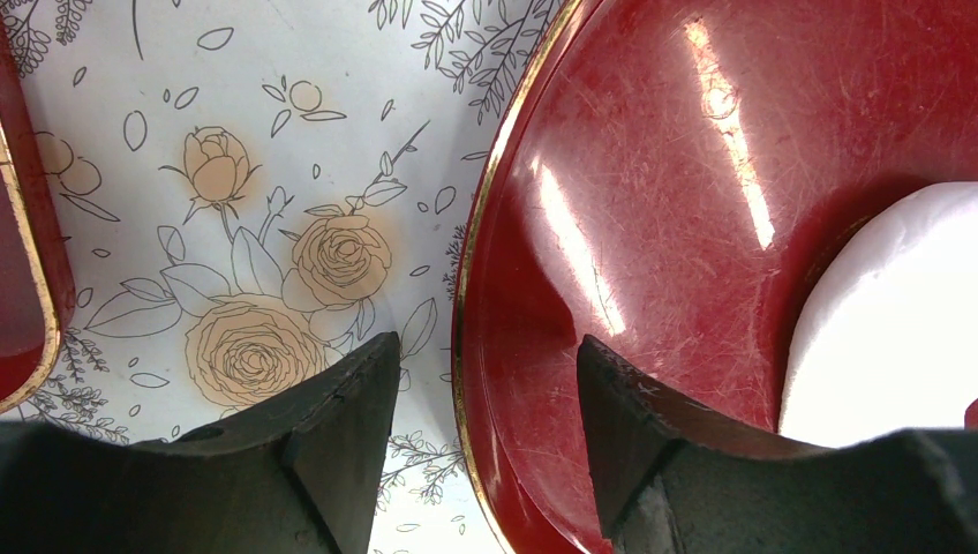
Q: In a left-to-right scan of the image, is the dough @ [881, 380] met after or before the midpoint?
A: After
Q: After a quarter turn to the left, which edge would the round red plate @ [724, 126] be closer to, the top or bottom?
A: Top
